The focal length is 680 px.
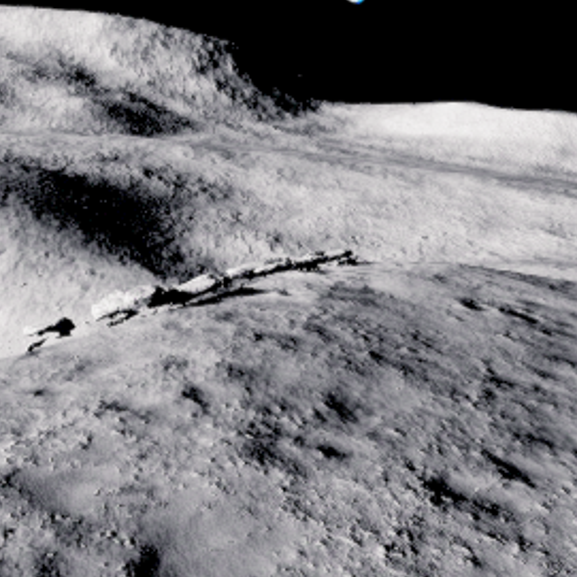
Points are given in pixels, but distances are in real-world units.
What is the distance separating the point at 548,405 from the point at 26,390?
7254mm

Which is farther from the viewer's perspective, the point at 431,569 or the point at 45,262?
the point at 45,262

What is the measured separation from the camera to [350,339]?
1206 centimetres

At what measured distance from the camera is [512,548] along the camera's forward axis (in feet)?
18.8

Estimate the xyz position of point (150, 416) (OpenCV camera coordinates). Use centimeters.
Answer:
(-162, 156, 806)

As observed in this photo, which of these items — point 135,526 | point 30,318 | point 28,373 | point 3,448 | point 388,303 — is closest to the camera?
point 135,526

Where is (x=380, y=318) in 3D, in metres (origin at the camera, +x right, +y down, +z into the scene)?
(1.90, 0.68, 13.82)

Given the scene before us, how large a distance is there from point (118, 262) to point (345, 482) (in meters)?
66.1

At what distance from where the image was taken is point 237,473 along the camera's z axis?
679 centimetres

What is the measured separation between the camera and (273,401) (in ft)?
28.9

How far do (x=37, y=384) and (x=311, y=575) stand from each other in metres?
5.83

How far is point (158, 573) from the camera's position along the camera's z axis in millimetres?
5104

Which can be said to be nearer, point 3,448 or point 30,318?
point 3,448

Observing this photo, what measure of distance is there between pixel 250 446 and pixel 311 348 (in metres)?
4.05

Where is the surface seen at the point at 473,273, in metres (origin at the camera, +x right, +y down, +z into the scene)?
(5.95, -0.37, 21.56)

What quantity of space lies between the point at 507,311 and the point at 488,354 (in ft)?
12.9

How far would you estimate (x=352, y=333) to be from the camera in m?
12.5

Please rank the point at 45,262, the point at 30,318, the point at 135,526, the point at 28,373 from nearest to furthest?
the point at 135,526
the point at 28,373
the point at 30,318
the point at 45,262

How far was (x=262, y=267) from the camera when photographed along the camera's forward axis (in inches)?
815

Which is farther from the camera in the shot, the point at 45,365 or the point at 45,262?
the point at 45,262

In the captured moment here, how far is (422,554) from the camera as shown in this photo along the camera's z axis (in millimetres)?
5560

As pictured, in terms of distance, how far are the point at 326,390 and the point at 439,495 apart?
299cm

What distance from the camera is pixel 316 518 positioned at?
238 inches
